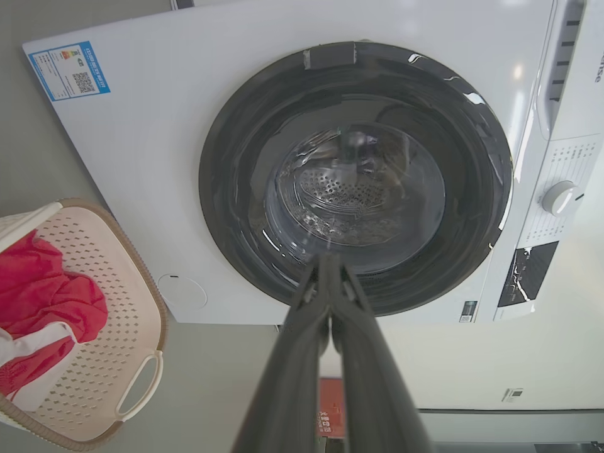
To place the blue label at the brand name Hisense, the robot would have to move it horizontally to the right in the image.
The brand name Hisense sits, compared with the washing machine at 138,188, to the right in the photo.
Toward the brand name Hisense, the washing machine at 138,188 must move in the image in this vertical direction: up.
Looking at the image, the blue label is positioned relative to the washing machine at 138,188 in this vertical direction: up.
